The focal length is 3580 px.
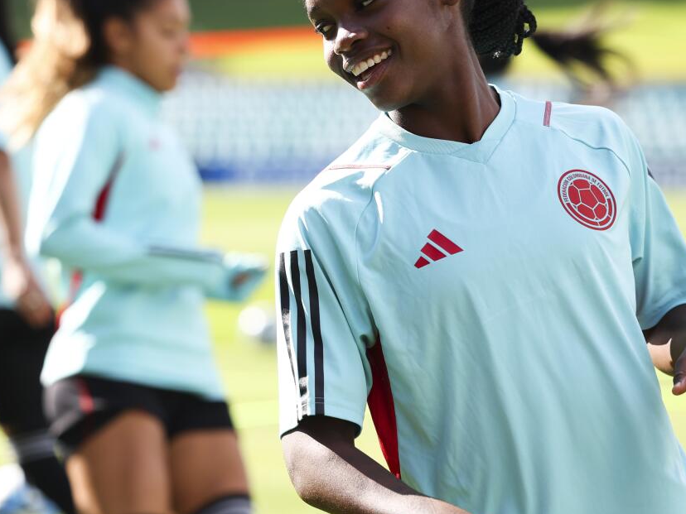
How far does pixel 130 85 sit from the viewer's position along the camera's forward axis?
10.9 m

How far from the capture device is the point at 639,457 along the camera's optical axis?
5.88 metres

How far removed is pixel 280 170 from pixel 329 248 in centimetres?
5117

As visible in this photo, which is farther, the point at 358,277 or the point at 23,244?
the point at 23,244

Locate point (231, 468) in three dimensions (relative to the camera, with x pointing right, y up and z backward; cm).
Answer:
(-32, -60, -1020)

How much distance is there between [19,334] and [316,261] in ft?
24.1

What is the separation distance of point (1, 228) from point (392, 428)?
263 inches

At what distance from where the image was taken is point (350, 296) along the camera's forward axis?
18.9 ft

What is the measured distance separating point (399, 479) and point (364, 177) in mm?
578

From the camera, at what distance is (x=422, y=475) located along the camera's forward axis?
232 inches

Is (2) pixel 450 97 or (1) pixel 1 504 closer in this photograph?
(2) pixel 450 97

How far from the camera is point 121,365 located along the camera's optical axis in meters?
10.1

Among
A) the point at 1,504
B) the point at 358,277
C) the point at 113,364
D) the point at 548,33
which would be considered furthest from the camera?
the point at 1,504

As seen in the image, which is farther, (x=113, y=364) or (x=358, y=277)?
(x=113, y=364)

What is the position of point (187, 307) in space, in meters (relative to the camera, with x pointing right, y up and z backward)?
(-0.45, -0.15, -10.48)

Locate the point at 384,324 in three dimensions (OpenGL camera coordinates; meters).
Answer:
(0.07, -0.11, -5.71)

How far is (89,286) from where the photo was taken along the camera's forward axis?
34.2ft

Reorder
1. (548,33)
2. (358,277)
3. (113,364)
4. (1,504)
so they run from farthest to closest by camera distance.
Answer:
(1,504)
(548,33)
(113,364)
(358,277)

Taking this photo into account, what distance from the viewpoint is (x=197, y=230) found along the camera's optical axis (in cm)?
1100

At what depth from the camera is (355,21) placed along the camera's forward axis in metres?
5.75

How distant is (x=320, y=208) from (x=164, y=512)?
4302mm

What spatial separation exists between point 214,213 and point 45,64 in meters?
37.6

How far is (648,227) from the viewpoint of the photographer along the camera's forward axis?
247 inches
